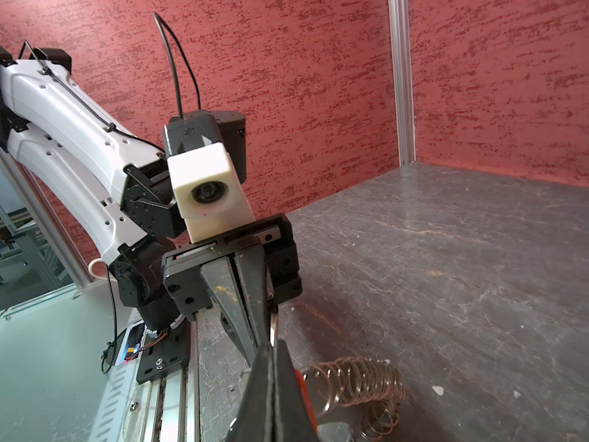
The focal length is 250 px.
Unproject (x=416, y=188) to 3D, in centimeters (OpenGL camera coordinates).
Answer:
(29.9, 7.8, -65.4)

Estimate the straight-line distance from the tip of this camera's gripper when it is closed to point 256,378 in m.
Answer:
0.02

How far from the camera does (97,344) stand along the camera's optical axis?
40.3 centimetres

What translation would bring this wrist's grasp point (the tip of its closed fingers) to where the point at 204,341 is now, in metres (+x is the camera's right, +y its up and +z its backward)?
(-0.126, -0.121, -0.270)

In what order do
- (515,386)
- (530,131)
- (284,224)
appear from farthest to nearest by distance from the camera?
(530,131)
(515,386)
(284,224)

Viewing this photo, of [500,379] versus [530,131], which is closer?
[500,379]

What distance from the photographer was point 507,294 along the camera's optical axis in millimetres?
334

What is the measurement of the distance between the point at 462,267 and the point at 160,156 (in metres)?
0.44

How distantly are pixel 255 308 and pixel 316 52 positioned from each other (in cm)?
70.9

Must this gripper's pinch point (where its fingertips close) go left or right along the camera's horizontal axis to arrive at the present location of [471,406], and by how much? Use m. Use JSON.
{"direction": "right", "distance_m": 0.165}

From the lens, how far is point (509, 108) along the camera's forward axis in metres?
0.58

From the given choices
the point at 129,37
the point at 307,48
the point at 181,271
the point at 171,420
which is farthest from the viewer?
the point at 307,48

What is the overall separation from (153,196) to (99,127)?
0.11 m

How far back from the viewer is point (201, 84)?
58.8 cm

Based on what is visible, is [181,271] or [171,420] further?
[171,420]

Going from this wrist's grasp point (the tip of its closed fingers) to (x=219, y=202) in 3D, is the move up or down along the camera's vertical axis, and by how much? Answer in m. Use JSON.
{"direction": "up", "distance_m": 0.058}

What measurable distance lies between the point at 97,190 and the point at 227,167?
0.31m

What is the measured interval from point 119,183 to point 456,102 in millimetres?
772

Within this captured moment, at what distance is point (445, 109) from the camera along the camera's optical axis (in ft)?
2.33

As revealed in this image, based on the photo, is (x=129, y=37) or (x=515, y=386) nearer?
(x=515, y=386)

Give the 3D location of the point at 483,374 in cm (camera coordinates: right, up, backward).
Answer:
(17.8, -13.7, -26.3)

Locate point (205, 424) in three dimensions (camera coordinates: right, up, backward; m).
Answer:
(-0.098, -0.207, -0.267)

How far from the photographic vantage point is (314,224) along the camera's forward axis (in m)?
0.61

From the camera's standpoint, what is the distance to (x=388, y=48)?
74.3cm

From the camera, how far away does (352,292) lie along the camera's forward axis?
390mm

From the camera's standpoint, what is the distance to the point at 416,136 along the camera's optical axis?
0.83 meters

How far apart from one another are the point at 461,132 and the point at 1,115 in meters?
0.90
